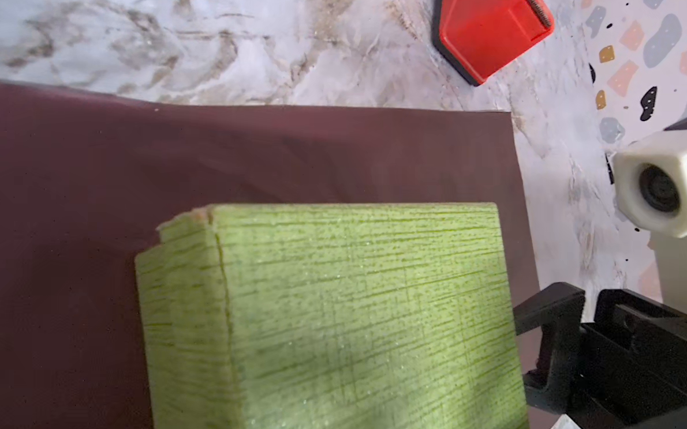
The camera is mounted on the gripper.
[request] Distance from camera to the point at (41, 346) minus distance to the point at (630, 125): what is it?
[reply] Around -19.3 inches.
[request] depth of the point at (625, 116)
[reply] Around 24.1 inches.
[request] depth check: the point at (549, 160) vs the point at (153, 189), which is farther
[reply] The point at (549, 160).
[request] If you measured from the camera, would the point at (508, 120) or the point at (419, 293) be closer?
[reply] The point at (419, 293).
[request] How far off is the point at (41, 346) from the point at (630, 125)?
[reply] Around 29.1 inches.
